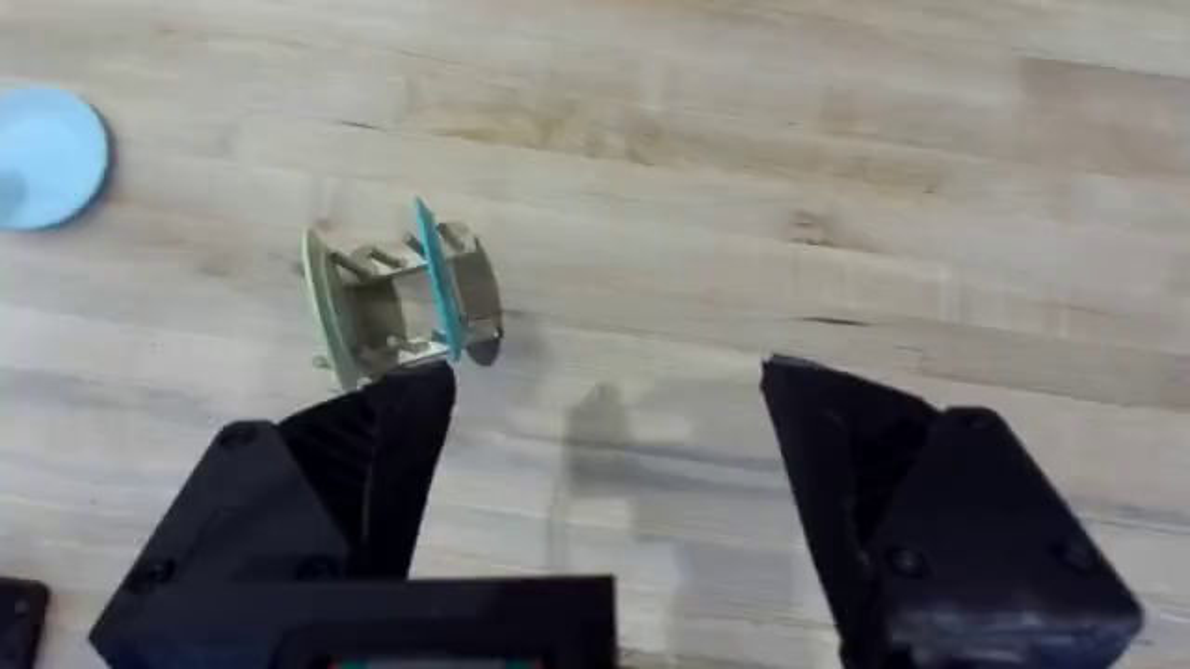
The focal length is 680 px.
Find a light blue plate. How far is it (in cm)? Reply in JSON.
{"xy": [51, 127], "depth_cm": 53.3}
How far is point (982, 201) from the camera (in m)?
0.542
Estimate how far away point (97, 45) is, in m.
0.546
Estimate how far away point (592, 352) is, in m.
0.525
